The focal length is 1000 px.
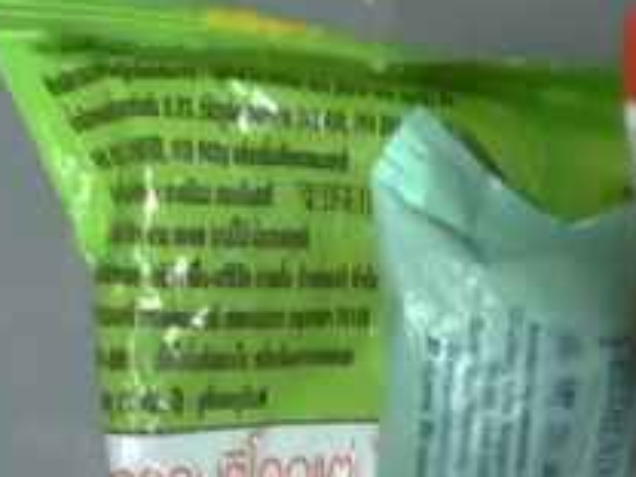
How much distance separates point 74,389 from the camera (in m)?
0.163

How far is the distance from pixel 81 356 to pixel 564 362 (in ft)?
0.282

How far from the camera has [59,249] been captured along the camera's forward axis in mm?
162

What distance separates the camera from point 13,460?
0.540 ft

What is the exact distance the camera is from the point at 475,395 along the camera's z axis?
10.4cm

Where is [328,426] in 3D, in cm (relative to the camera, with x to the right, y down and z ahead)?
(0.2, 2.4, 12.6)

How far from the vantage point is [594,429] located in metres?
0.102

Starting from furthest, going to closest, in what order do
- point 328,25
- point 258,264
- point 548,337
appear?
point 328,25 > point 258,264 > point 548,337

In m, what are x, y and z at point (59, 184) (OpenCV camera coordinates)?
(-0.030, -0.006, 0.130)

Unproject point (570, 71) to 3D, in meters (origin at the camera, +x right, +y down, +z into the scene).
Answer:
(0.029, -0.020, 0.115)

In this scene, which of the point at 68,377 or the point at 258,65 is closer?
the point at 258,65

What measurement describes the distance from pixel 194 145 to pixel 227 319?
2.1 centimetres

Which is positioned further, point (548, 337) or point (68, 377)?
point (68, 377)

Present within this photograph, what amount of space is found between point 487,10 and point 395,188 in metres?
0.054

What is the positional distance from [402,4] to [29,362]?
78mm

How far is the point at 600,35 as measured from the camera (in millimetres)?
150

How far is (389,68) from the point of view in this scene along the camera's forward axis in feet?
0.386

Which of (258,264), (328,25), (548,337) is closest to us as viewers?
(548,337)

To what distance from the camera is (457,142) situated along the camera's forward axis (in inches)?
4.43

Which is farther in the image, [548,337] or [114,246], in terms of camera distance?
[114,246]

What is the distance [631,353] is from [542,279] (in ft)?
0.040

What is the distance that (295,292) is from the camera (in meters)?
0.125
